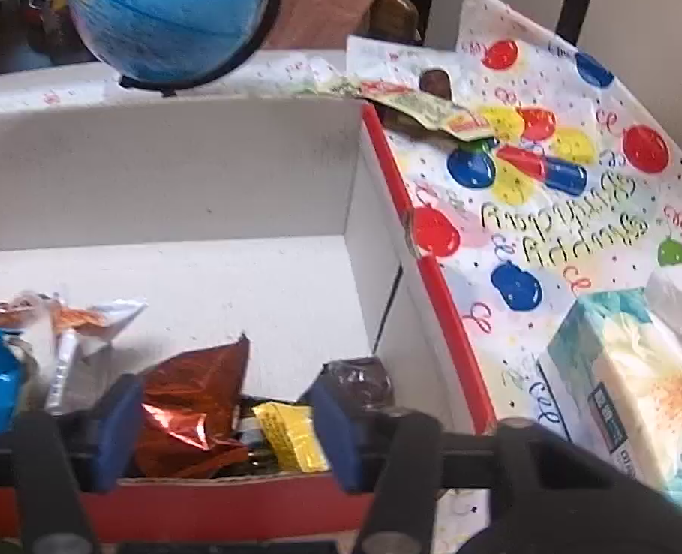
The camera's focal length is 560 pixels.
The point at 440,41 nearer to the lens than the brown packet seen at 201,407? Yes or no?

no

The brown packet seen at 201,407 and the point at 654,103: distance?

63.7 cm

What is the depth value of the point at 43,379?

22.2 cm

